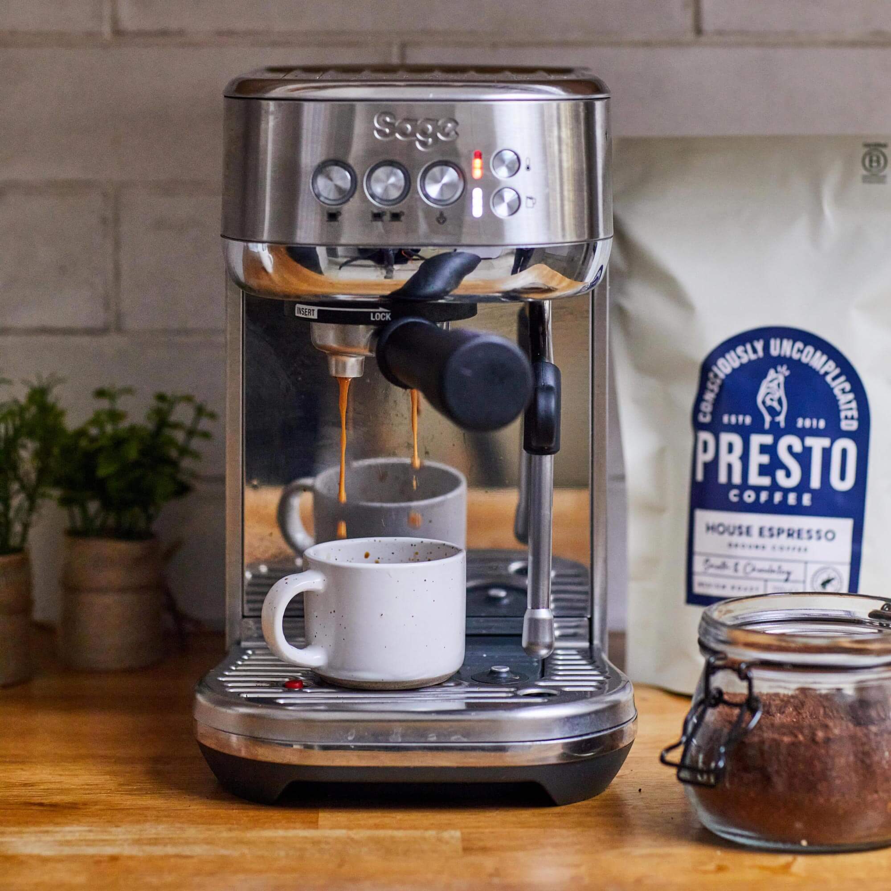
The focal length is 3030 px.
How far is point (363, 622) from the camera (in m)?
1.339
